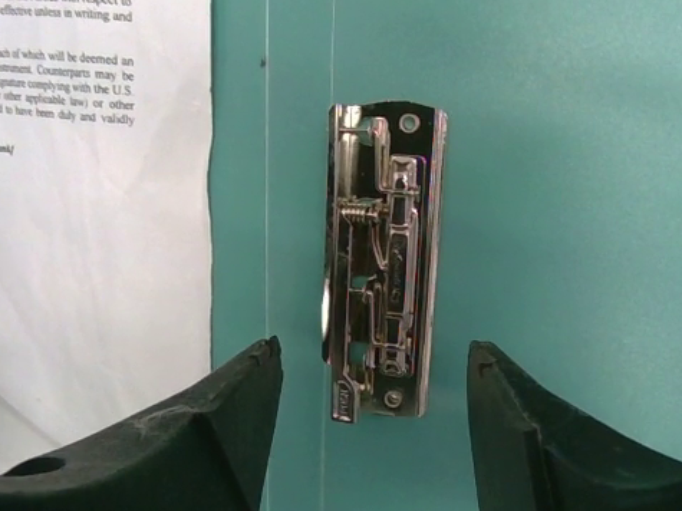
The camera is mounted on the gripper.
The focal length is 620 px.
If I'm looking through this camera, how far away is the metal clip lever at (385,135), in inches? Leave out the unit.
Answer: 7.1
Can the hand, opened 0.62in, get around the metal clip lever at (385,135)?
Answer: no
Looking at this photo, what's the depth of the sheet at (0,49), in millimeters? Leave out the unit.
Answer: 196
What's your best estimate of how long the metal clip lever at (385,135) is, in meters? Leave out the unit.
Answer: 0.096
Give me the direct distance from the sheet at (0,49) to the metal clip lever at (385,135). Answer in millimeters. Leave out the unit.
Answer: 128
